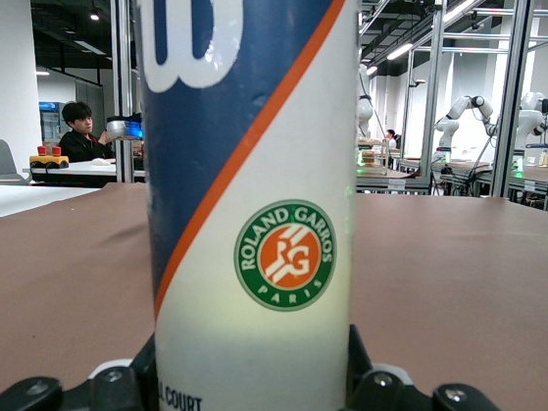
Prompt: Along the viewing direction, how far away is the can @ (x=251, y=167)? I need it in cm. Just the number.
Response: 9.0

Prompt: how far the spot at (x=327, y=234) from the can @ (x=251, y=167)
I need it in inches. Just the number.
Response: 1.1

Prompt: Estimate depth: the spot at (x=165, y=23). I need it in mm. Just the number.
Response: 90

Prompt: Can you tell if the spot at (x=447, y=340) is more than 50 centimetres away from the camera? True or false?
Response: False.

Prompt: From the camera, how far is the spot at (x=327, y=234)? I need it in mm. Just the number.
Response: 98

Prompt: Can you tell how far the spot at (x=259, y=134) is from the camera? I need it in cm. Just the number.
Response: 8.8

